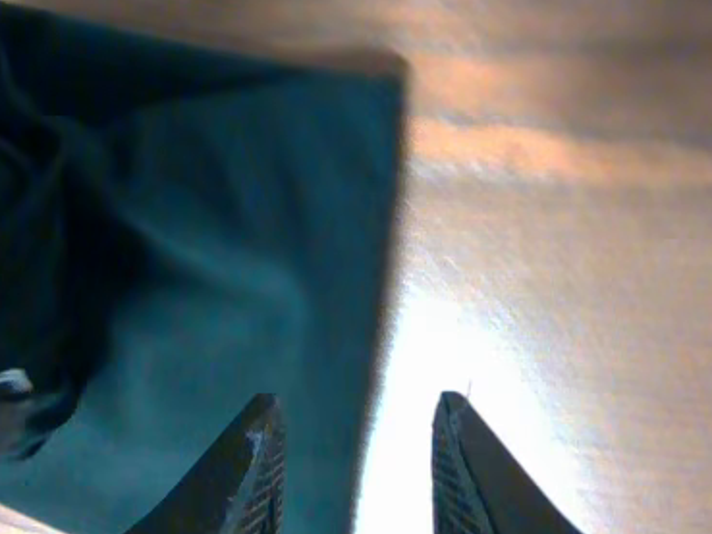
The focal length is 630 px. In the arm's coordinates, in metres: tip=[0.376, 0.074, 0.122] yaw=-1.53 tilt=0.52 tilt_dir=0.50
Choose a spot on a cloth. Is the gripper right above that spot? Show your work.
Cloth: at (114, 234)
Going straight down, the gripper lands at: (450, 322)
Gap right in the picture ≈ -0.126 m
Gap up in the picture ≈ 0.030 m
Picture right, in the arm's axes = (cos(yaw), sin(yaw)) = (cos(-1.53), sin(-1.53)) = (0.041, -0.999)
Picture up, in the arm's axes = (-sin(yaw), cos(yaw)) = (0.999, 0.041)
Move = gap right · picture right + gap up · picture up = -0.126 · (0.041, -0.999) + 0.030 · (0.999, 0.041) = (0.025, 0.127) m
New position = tip + move = (0.376, 0.074) + (0.025, 0.127) = (0.401, 0.201) m
Length of the move = √(0.025² + 0.127²) = 0.129 m
Lined up (within 0.02 m)? 0.129 ≥ 0.02, so no
